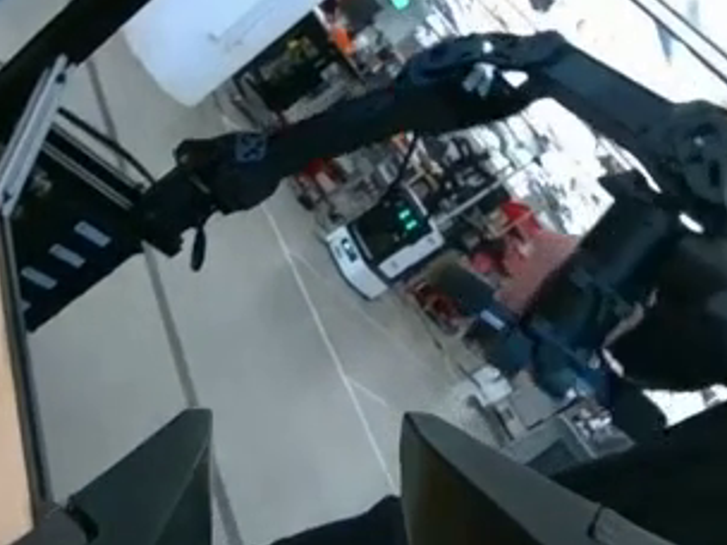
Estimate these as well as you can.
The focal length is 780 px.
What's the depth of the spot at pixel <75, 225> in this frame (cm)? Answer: 79.2
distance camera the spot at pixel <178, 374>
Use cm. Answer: 265.2
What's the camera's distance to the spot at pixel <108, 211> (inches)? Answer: 31.8
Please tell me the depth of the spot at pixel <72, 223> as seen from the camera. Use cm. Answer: 78.8
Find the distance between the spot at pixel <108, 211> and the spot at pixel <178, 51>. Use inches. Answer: 151.9
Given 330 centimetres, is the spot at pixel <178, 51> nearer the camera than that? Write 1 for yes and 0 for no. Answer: 0
